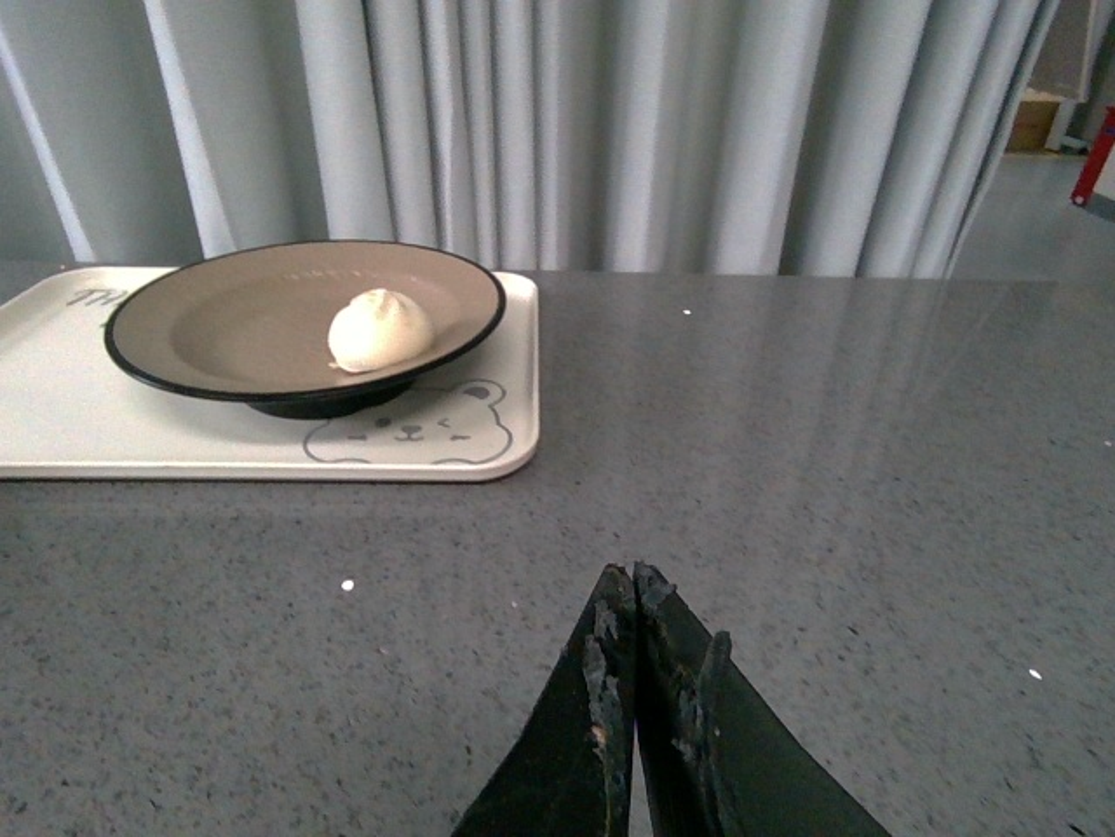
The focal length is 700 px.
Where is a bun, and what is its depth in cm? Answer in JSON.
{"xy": [382, 328], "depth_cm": 37.7}
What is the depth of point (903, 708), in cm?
25.0
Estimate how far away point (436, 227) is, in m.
0.61
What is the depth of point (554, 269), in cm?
64.0
